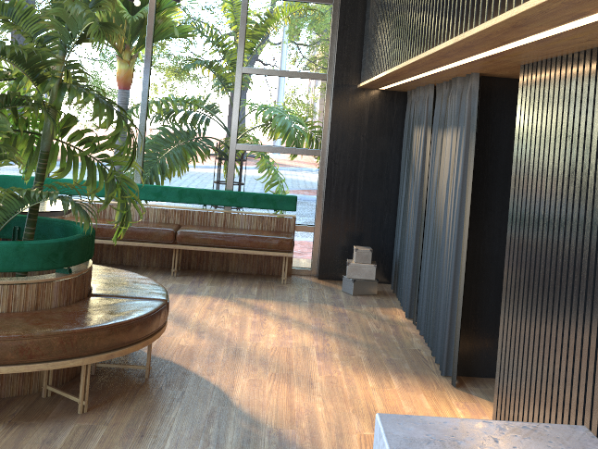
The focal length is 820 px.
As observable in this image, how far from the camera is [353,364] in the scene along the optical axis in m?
5.76

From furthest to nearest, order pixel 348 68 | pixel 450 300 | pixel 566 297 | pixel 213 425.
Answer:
pixel 348 68
pixel 450 300
pixel 213 425
pixel 566 297

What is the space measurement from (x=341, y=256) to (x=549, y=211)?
4.91m

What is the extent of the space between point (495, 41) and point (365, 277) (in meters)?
4.81

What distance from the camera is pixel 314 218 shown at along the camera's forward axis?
29.1 feet

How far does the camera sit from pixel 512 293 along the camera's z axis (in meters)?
4.39

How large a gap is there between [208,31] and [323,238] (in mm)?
2499

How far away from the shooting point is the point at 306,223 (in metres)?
8.87

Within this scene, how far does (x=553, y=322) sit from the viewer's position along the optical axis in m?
3.73

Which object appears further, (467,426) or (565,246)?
(565,246)

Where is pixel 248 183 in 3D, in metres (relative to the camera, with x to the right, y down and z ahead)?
(-0.54, -0.44, 8.80)

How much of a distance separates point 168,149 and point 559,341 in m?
5.83

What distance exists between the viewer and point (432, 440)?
45.4 inches

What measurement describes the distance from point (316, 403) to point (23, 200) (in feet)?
6.89

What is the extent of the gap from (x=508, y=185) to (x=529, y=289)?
61.3 inches

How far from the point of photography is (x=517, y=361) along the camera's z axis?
4.25 meters

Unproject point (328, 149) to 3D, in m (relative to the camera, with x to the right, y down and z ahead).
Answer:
(0.30, -0.78, 8.57)

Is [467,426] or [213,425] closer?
[467,426]

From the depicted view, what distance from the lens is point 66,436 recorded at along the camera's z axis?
4207 mm

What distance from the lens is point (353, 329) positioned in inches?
265

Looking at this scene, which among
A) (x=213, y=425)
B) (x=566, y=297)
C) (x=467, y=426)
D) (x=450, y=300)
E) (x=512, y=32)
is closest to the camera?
(x=467, y=426)

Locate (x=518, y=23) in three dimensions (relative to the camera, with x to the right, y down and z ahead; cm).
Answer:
(78, -71, 283)

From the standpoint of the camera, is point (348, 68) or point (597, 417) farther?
point (348, 68)
